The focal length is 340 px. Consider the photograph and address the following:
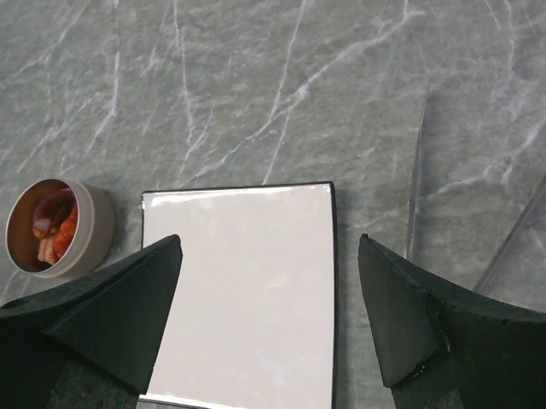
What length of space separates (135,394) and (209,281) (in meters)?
0.238

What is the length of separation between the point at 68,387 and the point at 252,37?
0.414 m

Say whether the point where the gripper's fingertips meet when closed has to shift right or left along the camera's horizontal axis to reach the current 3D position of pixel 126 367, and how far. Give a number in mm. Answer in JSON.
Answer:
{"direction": "left", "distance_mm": 40}

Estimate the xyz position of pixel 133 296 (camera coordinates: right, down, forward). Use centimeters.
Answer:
(-4.5, 2.9, 10.3)

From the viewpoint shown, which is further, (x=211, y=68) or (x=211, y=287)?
(x=211, y=68)

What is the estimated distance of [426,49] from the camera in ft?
1.111

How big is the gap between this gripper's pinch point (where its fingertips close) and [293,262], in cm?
17.3

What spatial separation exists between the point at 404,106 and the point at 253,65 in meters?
0.181

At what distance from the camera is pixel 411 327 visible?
0.285 ft

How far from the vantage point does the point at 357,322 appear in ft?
0.993

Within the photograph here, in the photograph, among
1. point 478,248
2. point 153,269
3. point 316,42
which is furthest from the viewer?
point 316,42

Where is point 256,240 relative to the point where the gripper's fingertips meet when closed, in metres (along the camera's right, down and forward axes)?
(-0.018, 0.019, 0.184)

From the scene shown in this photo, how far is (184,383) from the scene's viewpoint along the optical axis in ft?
1.055

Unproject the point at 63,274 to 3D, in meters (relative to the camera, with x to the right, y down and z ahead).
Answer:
(-0.241, 0.080, 0.370)

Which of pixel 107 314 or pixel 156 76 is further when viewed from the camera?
pixel 156 76

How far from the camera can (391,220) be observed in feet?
1.029

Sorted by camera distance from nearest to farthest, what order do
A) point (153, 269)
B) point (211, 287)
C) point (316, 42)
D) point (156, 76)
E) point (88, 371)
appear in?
1. point (88, 371)
2. point (153, 269)
3. point (211, 287)
4. point (316, 42)
5. point (156, 76)

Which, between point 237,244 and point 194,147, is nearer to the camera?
point 237,244

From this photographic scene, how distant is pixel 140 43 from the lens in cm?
46.4

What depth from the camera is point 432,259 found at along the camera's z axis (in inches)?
11.64

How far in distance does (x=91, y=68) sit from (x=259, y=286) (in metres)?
0.408

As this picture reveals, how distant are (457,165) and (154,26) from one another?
16.80 inches

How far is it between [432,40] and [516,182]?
16.4 centimetres

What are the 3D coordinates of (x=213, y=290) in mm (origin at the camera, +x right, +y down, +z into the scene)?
(-66, 89, 337)

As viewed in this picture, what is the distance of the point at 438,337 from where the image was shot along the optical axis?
0.072 m

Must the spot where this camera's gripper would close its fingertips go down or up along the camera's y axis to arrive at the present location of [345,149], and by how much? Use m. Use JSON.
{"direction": "up", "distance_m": 0.073}

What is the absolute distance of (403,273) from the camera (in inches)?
3.86
